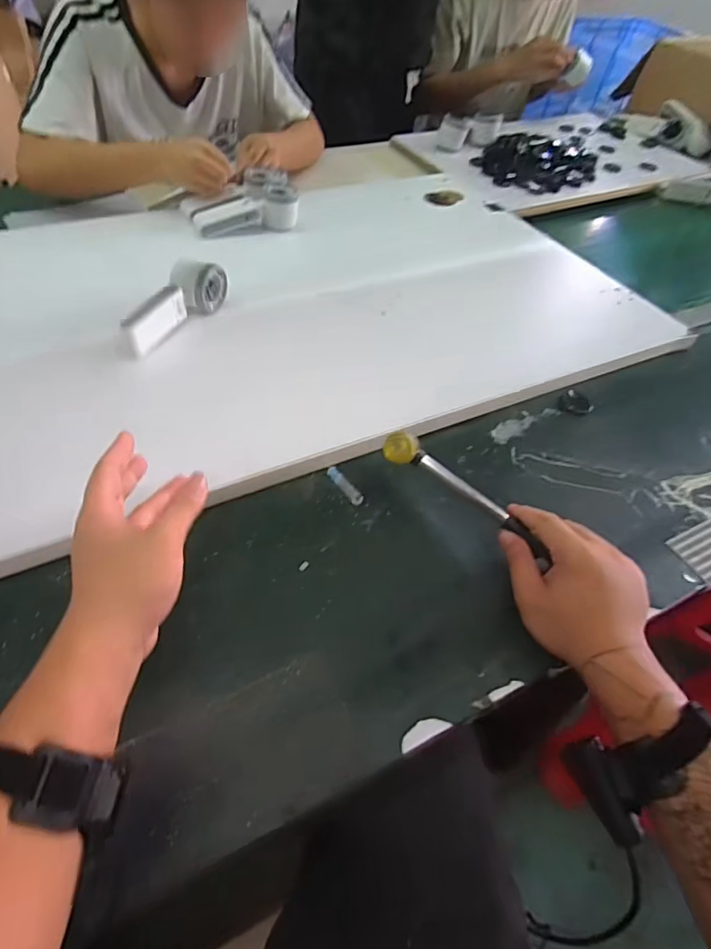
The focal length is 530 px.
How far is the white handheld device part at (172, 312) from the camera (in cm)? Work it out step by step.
Edges: (122, 333), (225, 271)
Actual size ≈ 14.5 cm
Size in the image = √((225 - 122)² + (333 - 271)²) = 120 px
Distance = focal length · actual size / size in the image = 530 · 14.5 / 120 = 64.0 cm
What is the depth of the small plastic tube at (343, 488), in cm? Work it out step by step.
Edges: (329, 467), (361, 505)
Actual size ≈ 5.1 cm
Size in the image = √((361 - 329)² + (505 - 467)²) = 50 px
Distance = focal length · actual size / size in the image = 530 · 5.1 / 50 = 54.1 cm
